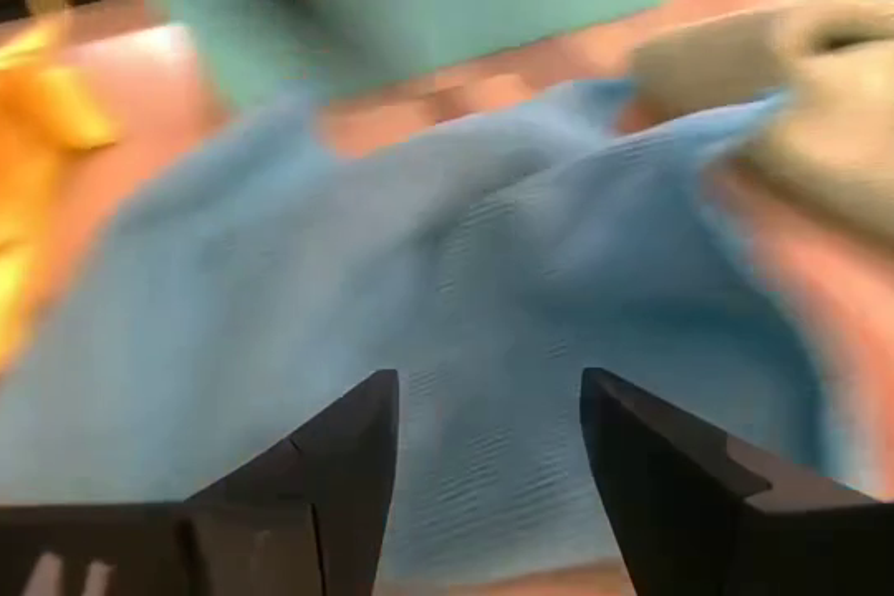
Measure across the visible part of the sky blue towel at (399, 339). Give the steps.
Physical size ≈ 22.7 cm
Opposite edges: (17, 367), (781, 313)
Size in the image = √((781 - 17)² + (367 - 313)²) = 766 px
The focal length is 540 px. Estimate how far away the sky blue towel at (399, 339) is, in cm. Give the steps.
Distance from the camera = focal length · physical size / size in the image = 540 · 22.7 / 766 = 16.0 cm
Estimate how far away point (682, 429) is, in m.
0.077
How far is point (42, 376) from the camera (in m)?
0.165
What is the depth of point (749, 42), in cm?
17.8
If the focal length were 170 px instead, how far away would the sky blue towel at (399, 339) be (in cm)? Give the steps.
Distance from the camera = focal length · physical size / size in the image = 170 · 22.7 / 766 = 5.0 cm
